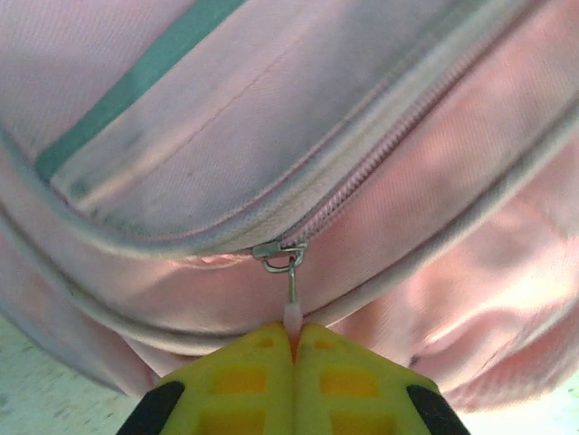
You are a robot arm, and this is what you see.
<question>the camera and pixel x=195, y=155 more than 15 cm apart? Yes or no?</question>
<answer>no</answer>
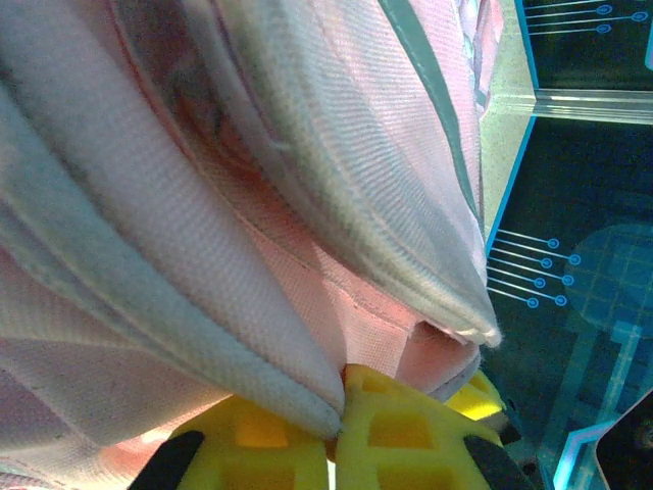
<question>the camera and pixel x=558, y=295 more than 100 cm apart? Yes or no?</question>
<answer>no</answer>
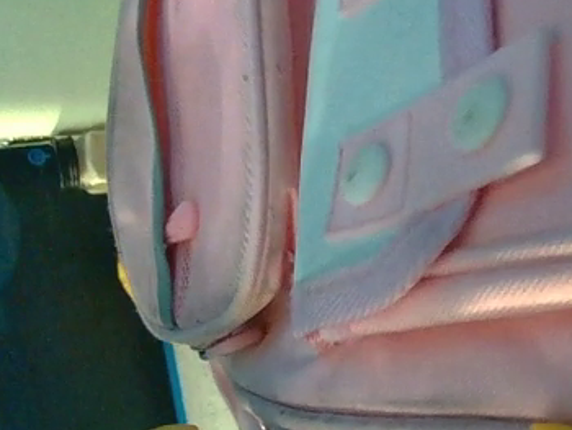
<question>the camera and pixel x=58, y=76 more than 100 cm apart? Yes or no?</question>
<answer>no</answer>
